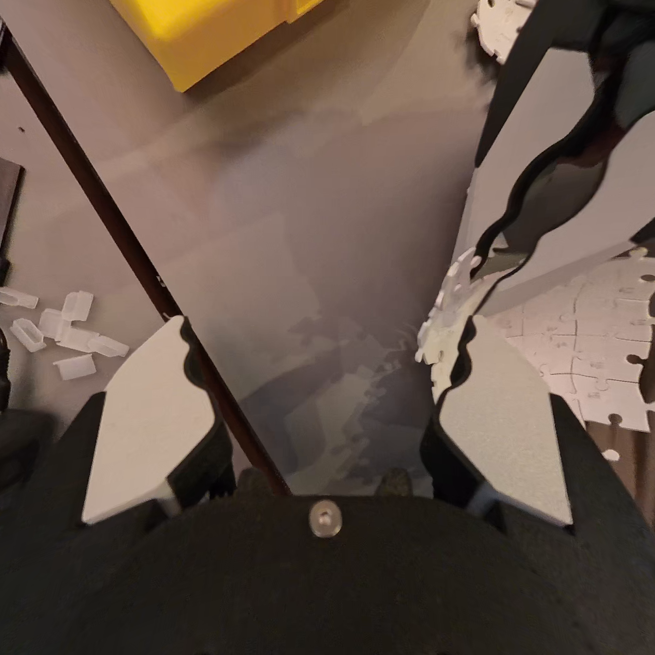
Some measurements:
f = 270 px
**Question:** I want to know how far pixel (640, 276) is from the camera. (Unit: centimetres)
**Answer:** approximately 14 centimetres

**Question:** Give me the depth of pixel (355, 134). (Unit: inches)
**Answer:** approximately 6 inches

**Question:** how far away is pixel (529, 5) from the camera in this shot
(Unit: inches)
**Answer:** approximately 7 inches

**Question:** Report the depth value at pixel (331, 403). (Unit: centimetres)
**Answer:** approximately 17 centimetres

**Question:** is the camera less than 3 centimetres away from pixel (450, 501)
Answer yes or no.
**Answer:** no

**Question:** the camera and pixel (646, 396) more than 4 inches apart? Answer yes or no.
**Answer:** yes

